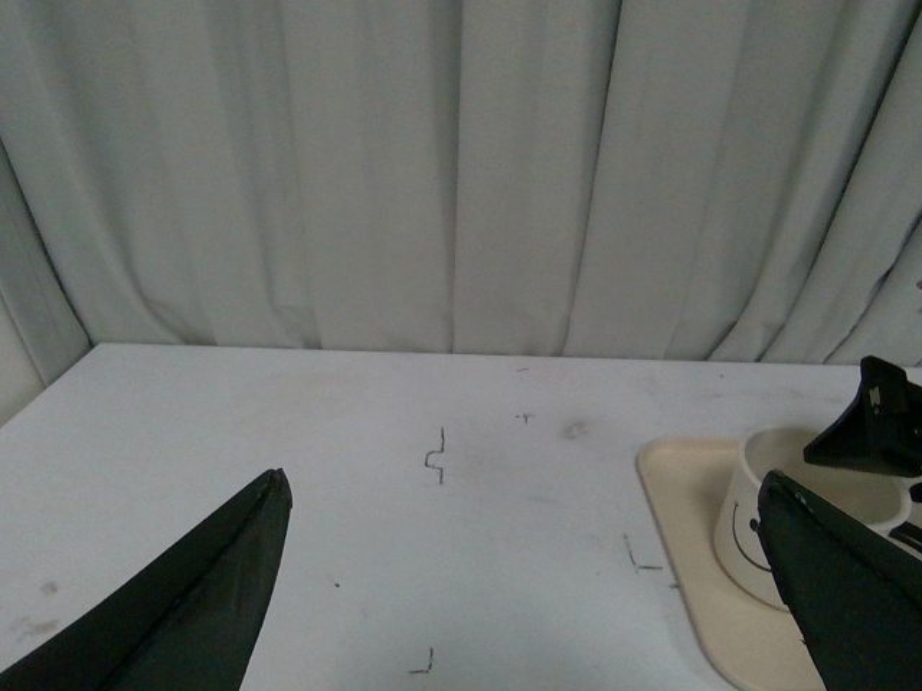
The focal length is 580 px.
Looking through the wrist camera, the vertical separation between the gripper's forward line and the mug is 17.7 centimetres down.
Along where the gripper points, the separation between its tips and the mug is 17.3 centimetres.
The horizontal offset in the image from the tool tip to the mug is 23.9 centimetres right.
